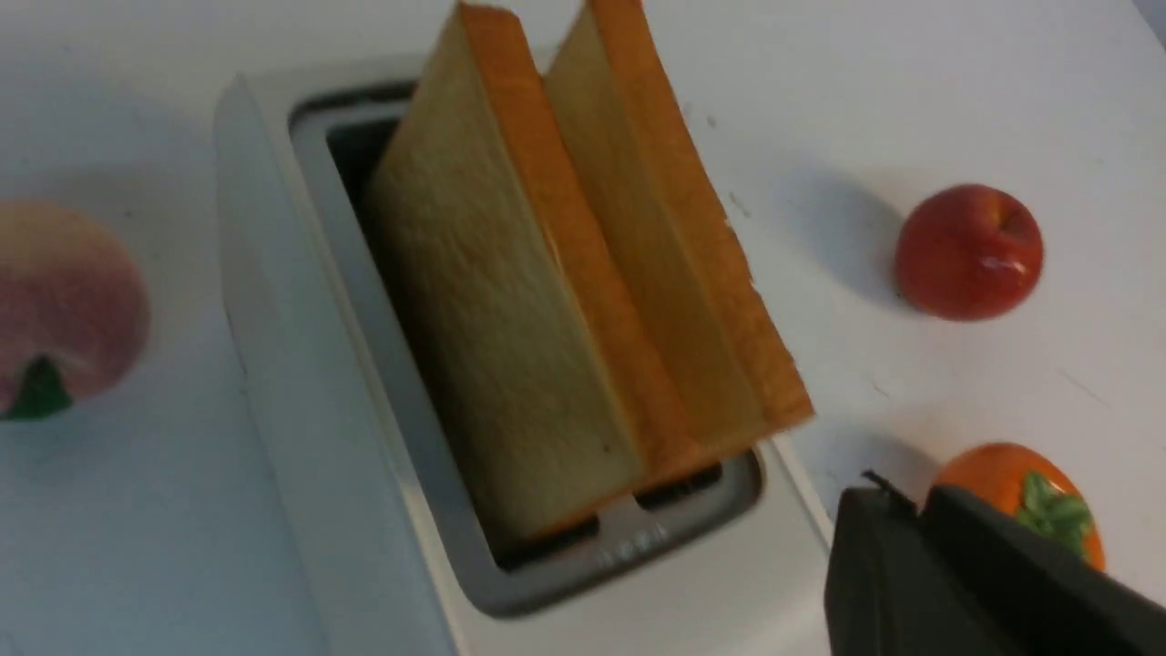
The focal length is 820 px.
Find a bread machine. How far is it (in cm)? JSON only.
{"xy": [301, 411], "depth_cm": 26.0}
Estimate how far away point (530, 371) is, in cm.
20.6
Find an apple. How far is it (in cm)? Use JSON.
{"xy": [969, 252], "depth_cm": 46.0}
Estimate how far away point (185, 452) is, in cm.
34.1
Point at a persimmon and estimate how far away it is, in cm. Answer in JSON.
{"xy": [992, 465], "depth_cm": 40.6}
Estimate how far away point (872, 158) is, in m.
0.571
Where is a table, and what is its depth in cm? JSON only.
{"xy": [137, 546], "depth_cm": 32.0}
